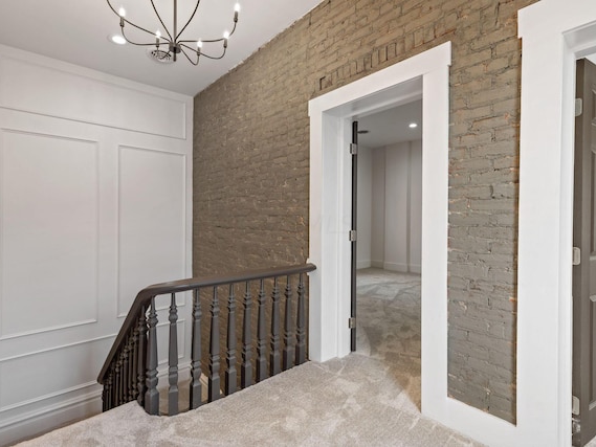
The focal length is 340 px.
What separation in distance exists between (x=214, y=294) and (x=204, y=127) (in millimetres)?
2997

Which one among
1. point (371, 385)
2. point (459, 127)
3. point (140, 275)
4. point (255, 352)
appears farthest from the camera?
point (140, 275)

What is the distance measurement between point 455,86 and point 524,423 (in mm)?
1757

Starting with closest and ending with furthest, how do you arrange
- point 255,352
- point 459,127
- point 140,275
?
point 459,127 → point 255,352 → point 140,275

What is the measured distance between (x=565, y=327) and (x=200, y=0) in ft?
10.5

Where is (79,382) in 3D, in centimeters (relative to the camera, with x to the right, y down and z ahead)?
(-257, 187, 385)

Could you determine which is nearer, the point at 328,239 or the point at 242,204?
the point at 328,239

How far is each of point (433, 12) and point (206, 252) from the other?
3557 millimetres

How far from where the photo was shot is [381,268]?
793 centimetres

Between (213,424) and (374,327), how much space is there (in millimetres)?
2236

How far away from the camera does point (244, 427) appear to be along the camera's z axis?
188 centimetres

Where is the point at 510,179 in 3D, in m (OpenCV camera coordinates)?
(1.05, -0.22, 1.69)

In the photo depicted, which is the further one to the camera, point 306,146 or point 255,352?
point 255,352

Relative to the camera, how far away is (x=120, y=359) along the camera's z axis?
2712mm

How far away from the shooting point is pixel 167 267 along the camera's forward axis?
181 inches

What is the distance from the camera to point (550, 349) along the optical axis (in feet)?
5.20

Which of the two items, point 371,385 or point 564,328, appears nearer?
point 564,328

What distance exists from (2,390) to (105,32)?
3792mm

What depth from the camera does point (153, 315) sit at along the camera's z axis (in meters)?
1.96

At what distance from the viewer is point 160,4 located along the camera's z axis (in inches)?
108

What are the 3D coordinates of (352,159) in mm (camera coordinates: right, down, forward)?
(467, -552, 2914)

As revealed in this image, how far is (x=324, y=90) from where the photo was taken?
2684 millimetres

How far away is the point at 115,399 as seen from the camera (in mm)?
2812
